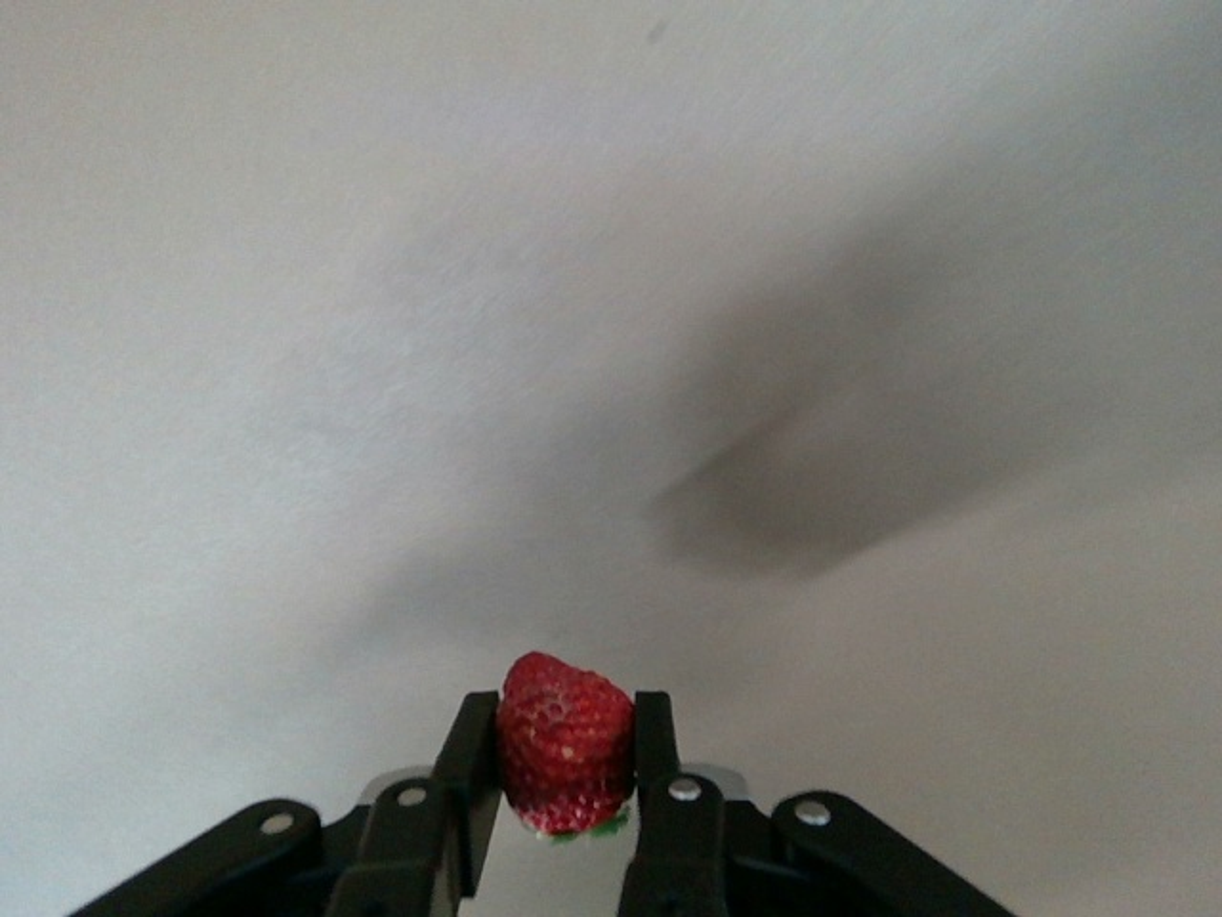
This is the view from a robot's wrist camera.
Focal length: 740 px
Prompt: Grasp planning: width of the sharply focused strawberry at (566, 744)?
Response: I'd say 1.0 inches.

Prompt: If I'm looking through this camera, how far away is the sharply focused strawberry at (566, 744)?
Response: It's about 5.1 inches away.

